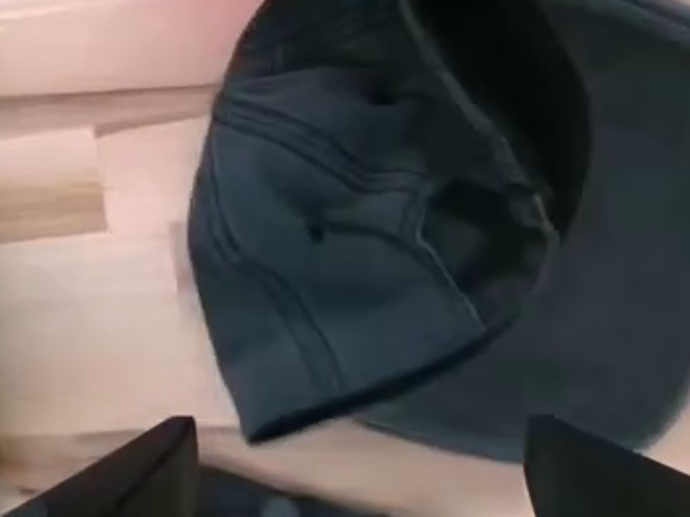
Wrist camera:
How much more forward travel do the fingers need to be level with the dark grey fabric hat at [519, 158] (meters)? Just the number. 0.13
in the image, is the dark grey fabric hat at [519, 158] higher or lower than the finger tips higher
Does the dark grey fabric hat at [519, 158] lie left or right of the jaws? right
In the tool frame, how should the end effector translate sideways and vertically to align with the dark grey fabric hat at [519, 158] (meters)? right 0.06 and up 0.04
